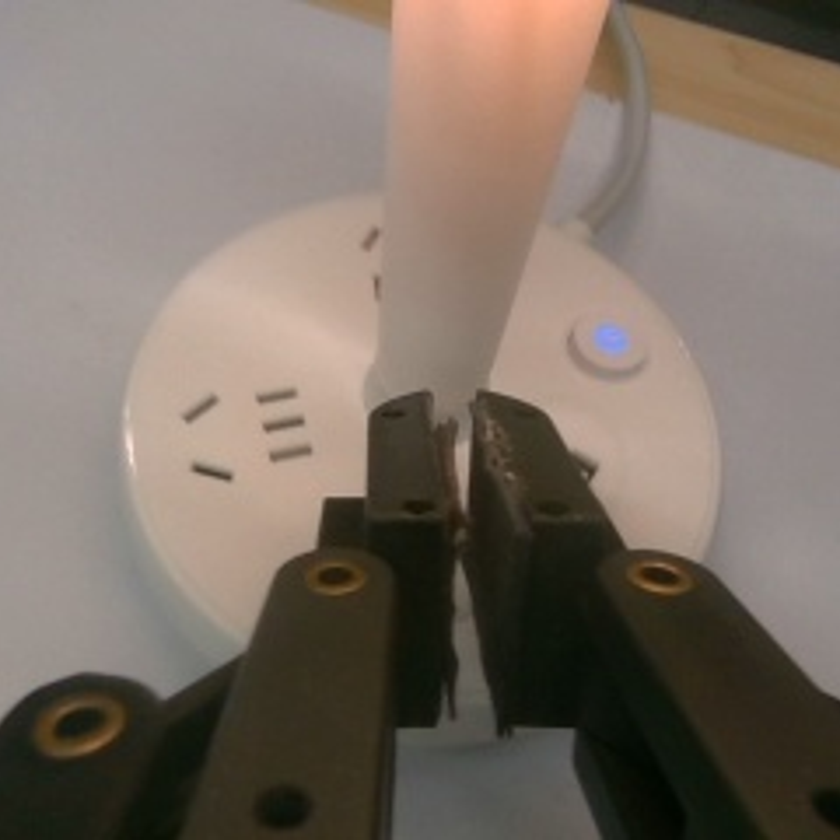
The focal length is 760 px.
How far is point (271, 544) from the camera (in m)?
0.130
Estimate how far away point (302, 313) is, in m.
0.155
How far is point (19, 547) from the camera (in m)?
0.156
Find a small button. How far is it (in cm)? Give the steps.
Location: (607, 348)
Opposite edges: (568, 346), (645, 346)
Size in pixels = 645 − 568 = 77 px
Physical size ≈ 1.6 cm
Depth = focal length × physical size ÷ size in pixels = 760 × 1.6 ÷ 77 = 15.8 cm
